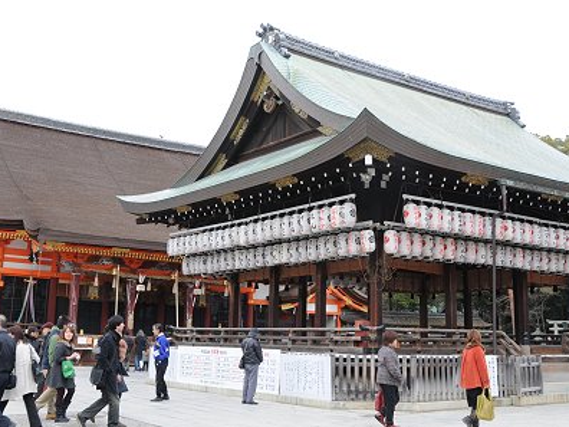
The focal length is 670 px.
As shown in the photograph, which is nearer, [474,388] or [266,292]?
[474,388]

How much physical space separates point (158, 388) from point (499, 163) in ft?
33.1

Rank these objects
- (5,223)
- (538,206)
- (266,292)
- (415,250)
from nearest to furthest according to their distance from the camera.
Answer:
(415,250) → (538,206) → (5,223) → (266,292)

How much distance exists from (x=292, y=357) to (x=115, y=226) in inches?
596

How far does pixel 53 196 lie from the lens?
2931 cm

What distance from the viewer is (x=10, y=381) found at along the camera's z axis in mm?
8697

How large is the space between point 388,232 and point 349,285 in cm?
706

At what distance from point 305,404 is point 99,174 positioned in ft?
73.8

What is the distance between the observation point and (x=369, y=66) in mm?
23281

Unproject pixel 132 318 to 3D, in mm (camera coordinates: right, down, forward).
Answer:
(-6236, 4314, 27274)

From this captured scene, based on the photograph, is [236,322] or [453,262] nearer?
[453,262]

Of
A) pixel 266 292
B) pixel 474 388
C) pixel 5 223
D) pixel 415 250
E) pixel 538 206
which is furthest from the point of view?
pixel 266 292

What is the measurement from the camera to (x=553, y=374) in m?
17.1

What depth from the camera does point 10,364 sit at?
341 inches

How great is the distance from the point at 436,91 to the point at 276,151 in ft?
27.7

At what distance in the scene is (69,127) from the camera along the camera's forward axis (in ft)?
118

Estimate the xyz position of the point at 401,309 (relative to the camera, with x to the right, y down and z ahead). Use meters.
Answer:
(7.61, 6.26, 43.47)

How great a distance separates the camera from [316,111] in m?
17.0

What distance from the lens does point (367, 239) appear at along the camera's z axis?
570 inches

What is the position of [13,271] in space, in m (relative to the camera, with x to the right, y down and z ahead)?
(-10.88, 2.31, 26.54)

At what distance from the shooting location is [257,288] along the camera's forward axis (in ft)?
102

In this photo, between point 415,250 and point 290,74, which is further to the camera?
point 290,74

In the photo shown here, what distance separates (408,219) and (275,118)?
690 cm
